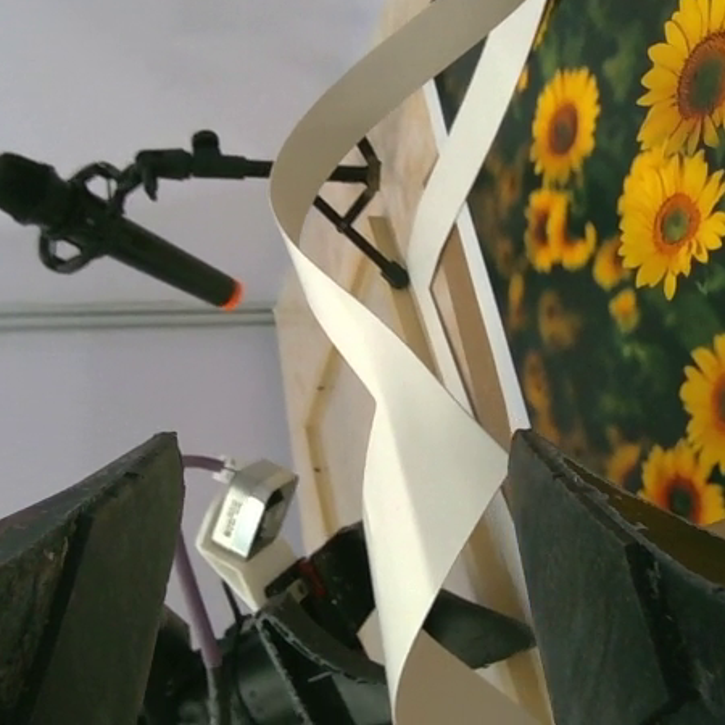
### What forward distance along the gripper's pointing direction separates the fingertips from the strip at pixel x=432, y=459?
0.3 in.

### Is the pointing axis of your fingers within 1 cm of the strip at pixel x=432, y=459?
No.

